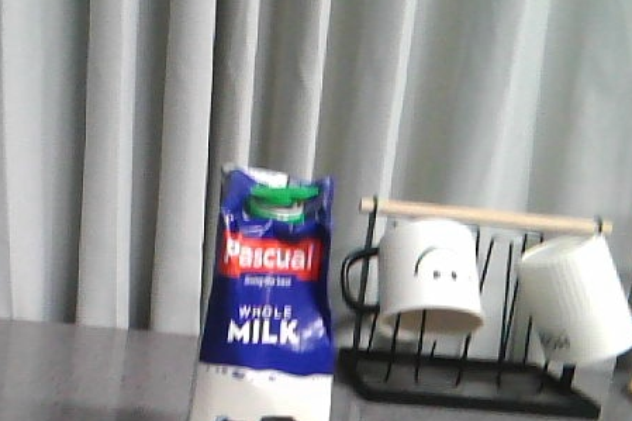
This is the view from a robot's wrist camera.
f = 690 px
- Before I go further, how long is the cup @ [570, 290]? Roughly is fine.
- 12 centimeters
